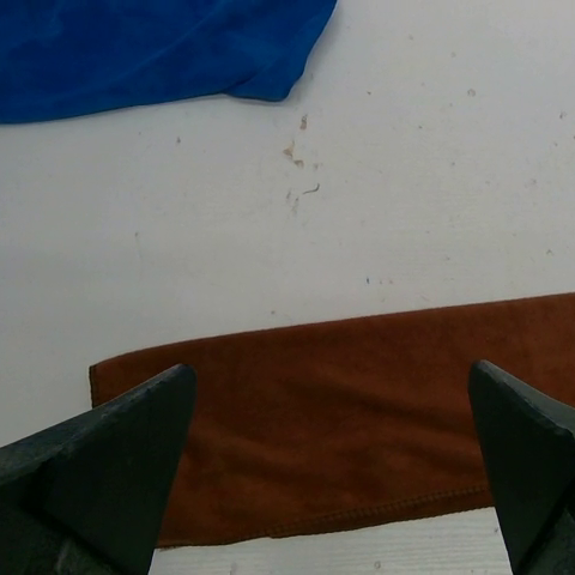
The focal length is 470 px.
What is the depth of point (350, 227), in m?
0.383
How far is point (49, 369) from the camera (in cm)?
32.5
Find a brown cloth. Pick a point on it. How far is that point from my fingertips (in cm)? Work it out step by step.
Where the fingertips would meet: pixel (332, 368), depth ~ 14.8 cm
Brown cloth: pixel (333, 425), depth ~ 32.9 cm
Forward = object depth - fingertip depth = 32.9 - 14.8 = 18.1 cm
Right of the fingertips ~ -1.0 cm
Down from the fingertips ~ 7.0 cm
Straight-line distance = sqrt(forward**2 + right**2 + down**2) = sqrt(18.1**2 + (-1.0)**2 + 7.0**2) = 19.4 cm
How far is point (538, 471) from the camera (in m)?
0.095
